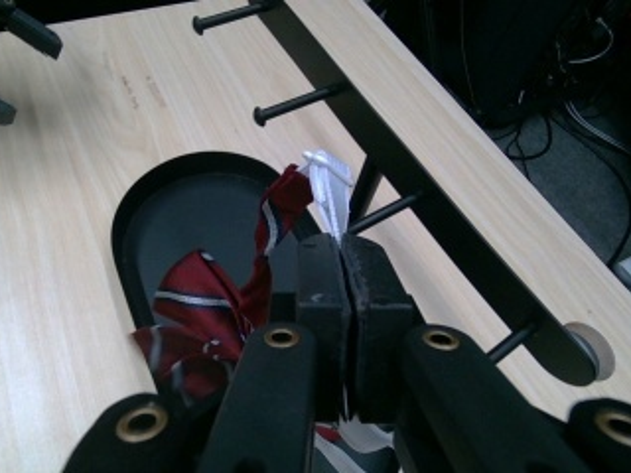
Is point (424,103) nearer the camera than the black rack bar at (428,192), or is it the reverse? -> The black rack bar at (428,192).
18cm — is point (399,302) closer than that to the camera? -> Yes.
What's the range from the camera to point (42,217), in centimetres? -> 34.6cm.
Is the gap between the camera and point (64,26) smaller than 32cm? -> No.
